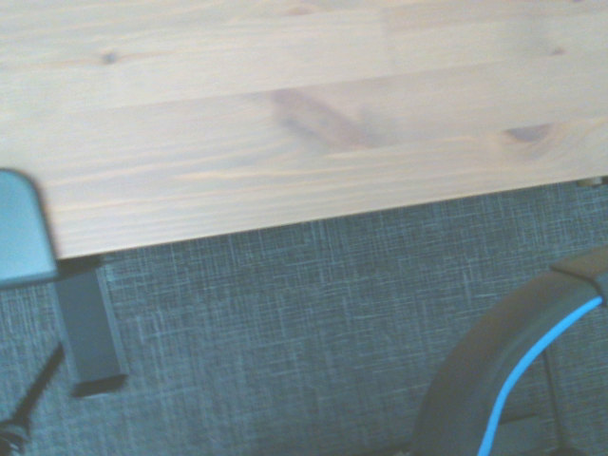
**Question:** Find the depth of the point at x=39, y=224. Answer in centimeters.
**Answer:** Along the camera's viewing axis, the point at x=39, y=224 is 35.5 cm out.

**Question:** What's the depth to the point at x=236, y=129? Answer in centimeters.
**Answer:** The point at x=236, y=129 appears at a camera distance of 38.0 cm.

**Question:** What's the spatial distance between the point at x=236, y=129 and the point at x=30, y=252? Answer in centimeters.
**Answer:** Measured point to point, the point at x=236, y=129 and the point at x=30, y=252 are 14.7 cm apart.

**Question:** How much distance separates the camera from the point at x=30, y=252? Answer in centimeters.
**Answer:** In camera coordinates, the point at x=30, y=252 has a depth of 35.3 cm.

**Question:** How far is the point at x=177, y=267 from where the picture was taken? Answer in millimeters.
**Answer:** The camera is separated from the point at x=177, y=267 by 1182 mm.

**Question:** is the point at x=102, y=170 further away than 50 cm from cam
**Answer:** no

